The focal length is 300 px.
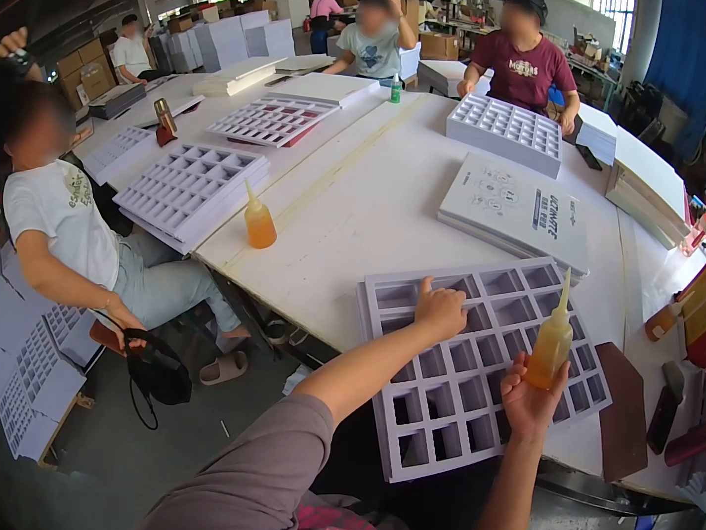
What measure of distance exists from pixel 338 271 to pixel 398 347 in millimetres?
265

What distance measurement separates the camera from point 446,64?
5.975ft

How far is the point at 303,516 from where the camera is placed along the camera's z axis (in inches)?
12.26

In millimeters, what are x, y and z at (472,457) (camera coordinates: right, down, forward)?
(179, 277, 352)

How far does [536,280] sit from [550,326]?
26.5 centimetres

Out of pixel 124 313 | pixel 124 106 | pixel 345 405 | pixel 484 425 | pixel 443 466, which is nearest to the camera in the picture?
pixel 345 405

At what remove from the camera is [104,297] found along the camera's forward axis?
0.483m

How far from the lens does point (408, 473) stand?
0.343m

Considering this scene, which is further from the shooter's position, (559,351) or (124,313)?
(124,313)

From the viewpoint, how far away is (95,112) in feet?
5.067

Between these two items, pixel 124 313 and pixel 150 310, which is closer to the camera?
pixel 124 313

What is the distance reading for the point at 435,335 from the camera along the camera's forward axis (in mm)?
435

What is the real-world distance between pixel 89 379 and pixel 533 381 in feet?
5.793

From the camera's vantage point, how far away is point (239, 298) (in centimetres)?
91.0

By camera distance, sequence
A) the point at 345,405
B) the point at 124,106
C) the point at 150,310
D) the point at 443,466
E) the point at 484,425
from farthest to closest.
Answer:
1. the point at 124,106
2. the point at 150,310
3. the point at 484,425
4. the point at 443,466
5. the point at 345,405

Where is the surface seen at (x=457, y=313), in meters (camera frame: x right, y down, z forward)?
(0.170, 0.078, 0.470)

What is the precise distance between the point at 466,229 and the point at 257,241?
48.8 centimetres

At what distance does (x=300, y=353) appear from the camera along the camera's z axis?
118.7 cm

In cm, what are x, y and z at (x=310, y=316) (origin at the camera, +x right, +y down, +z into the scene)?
(-8.0, 9.8, 56.5)

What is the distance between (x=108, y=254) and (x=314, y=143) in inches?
28.73

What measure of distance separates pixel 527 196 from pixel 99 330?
1.367 meters

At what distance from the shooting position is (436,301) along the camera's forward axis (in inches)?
18.96

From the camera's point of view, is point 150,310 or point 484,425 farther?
point 150,310
